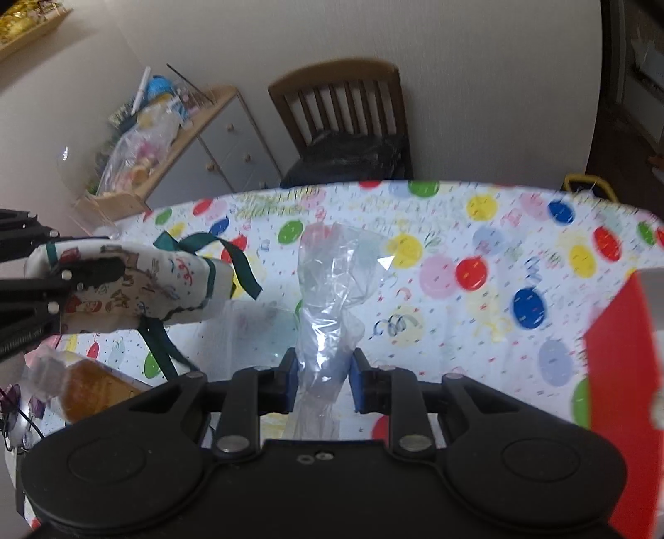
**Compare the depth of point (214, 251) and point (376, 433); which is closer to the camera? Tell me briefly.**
That would be point (376, 433).

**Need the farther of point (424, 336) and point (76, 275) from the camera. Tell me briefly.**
Point (424, 336) is the more distant one.

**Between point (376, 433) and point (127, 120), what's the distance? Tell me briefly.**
I'd say 104 centimetres.

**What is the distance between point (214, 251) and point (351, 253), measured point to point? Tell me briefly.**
About 33 centimetres.

